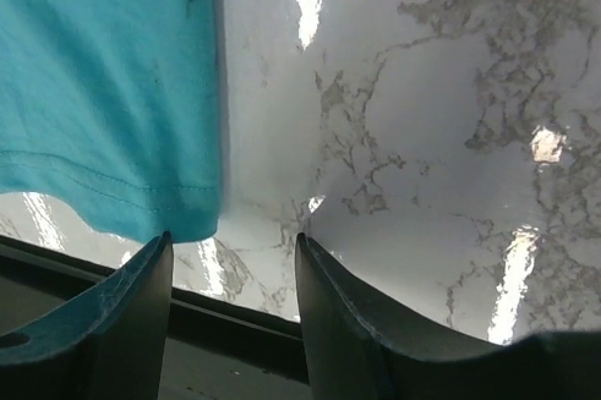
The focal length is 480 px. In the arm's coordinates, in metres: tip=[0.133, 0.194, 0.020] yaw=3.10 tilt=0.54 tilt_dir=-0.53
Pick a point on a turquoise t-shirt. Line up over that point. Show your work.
Turquoise t-shirt: pixel (33, 20)
Where the gripper would land: (249, 224)
Gap right in the image ≈ -0.068 m
Gap up in the image ≈ 0.060 m
Image right, in the arm's axes = (cos(yaw), sin(yaw)) = (cos(3.10), sin(3.10)) = (-0.999, 0.042)
Image up, in the arm's axes = (-sin(yaw), cos(yaw)) = (-0.042, -0.999)
Move = gap right × image right + gap up × image up = -0.068 × (-0.999, 0.042) + 0.060 × (-0.042, -0.999) = (0.065, -0.063) m
Target = tip + move = (0.133, 0.194) + (0.065, -0.063) = (0.198, 0.131) m
Length of the move = √(0.065² + (-0.063)²) = 0.091 m
Already lined up (within 0.02 m)? 0.091 ≥ 0.02, so no
